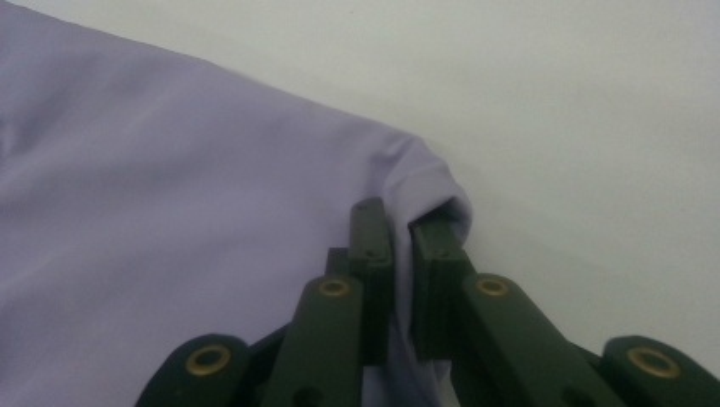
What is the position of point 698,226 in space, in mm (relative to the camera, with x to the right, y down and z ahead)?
(104, 7, 112)

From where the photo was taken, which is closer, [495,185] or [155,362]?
[155,362]

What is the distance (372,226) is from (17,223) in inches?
4.58

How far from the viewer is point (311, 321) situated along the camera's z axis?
6.2 centimetres

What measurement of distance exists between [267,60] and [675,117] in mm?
160

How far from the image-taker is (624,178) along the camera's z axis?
4.79 inches

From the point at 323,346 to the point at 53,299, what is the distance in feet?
0.284

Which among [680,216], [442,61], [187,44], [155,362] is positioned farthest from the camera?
[187,44]

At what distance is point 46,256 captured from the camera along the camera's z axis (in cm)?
10.5

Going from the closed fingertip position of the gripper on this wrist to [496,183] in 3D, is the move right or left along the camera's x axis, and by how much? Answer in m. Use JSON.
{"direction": "right", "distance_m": 0.038}

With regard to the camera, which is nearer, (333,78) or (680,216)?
(680,216)

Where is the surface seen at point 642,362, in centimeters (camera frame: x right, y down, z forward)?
(4.2, 2.4, 5.4)

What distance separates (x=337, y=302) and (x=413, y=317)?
2.3 centimetres

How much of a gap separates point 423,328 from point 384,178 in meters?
0.039

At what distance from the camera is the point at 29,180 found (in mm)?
116

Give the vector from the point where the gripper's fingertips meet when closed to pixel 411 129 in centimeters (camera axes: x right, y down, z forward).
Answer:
(1.1, -3.5, 2.8)

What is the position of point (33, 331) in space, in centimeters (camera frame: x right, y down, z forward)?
(-8.4, 3.3, 9.5)

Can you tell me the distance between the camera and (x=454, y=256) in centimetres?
7.3

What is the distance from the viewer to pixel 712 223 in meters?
0.112

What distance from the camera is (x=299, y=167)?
10.3 cm

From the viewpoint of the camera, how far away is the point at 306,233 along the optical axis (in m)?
0.096

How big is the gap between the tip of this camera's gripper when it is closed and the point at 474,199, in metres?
0.034

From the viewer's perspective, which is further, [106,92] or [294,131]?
[106,92]

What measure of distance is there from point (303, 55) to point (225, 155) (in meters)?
0.075

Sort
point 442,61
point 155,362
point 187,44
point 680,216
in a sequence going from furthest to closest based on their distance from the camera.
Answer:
1. point 187,44
2. point 442,61
3. point 680,216
4. point 155,362

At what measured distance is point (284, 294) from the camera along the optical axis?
92mm

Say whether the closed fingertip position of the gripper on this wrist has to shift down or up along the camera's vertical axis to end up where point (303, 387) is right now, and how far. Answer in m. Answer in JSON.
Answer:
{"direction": "down", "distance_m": 0.018}
